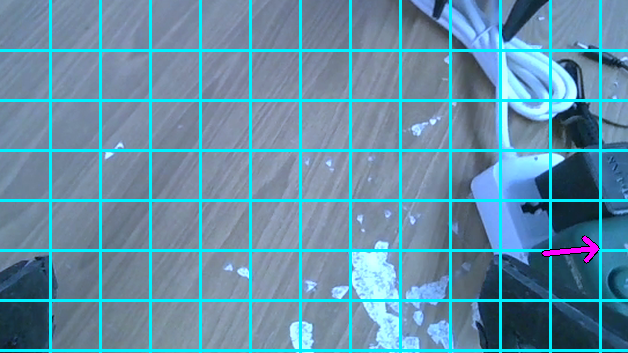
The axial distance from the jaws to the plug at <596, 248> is 0.074 meters.
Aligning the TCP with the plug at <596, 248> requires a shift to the right.
